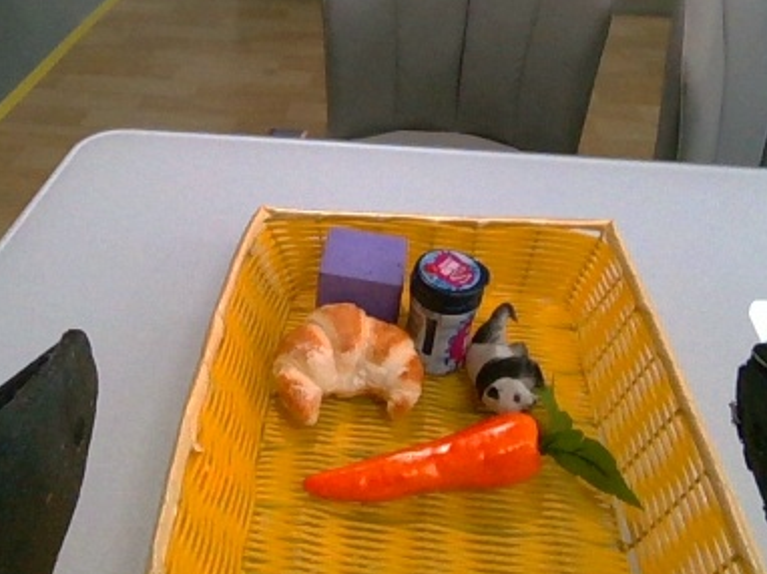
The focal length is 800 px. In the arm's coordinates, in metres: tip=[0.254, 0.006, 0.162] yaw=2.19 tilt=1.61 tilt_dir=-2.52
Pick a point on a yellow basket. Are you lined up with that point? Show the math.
Yellow basket: at (195, 508)
Spot straight below the gripper: below the picture
Offset right in the picture ≈ -0.073 m
Offset up in the picture ≈ 0.203 m
Picture right, in the arm's axes = (cos(yaw), sin(yaw)) = (cos(2.19), sin(2.19)) = (-0.580, 0.814)
Picture up, in the arm's axes = (-sin(yaw), cos(yaw)) = (-0.814, -0.580)
Move = offset right × picture right + offset up × picture up = -0.073 × (-0.580, 0.814) + 0.203 × (-0.814, -0.580) = (-0.123, -0.177) m
Target = tip + move = (0.254, 0.006) + (-0.123, -0.177) = (0.131, -0.171) m
Length of the move = √((-0.123)² + (-0.177)²) = 0.216 m
Lined up (within 0.02 m)? 0.216 ≥ 0.02, so no
